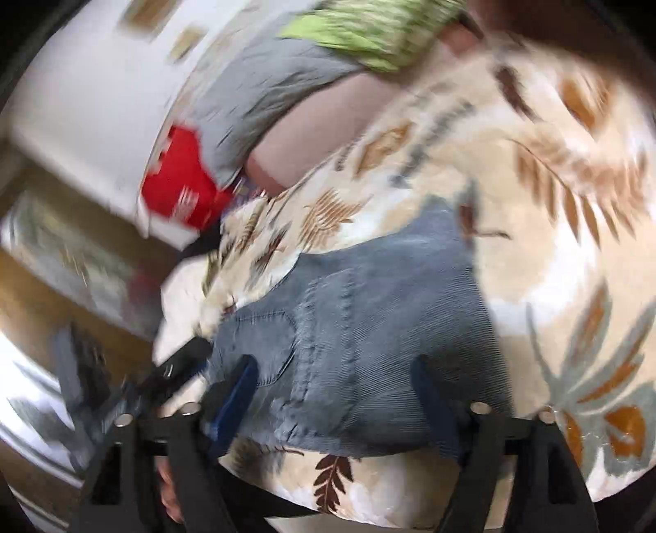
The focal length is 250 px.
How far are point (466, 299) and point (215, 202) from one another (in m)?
0.86

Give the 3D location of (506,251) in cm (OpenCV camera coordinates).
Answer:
(13.7, -3.0, 16.2)

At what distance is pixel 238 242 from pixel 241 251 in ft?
0.09

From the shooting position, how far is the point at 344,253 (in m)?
0.28

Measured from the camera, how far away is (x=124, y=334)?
934mm

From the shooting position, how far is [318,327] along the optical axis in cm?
26.0

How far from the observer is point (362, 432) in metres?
0.17

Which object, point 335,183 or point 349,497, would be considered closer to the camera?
point 349,497

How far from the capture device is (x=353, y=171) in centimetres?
42.7

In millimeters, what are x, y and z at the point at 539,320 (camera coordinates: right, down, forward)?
(138, 21, 124)

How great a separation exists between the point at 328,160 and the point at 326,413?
0.57m

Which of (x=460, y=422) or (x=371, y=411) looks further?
(x=371, y=411)

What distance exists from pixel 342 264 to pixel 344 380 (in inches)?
4.99

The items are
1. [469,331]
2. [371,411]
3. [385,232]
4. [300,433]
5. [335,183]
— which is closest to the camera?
[469,331]

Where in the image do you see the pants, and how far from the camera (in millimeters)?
(369, 328), 214 millimeters

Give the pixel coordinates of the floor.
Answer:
[59,299]

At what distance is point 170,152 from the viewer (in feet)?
2.07

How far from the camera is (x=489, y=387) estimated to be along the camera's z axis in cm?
12.4

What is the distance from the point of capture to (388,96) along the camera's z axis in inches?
18.48
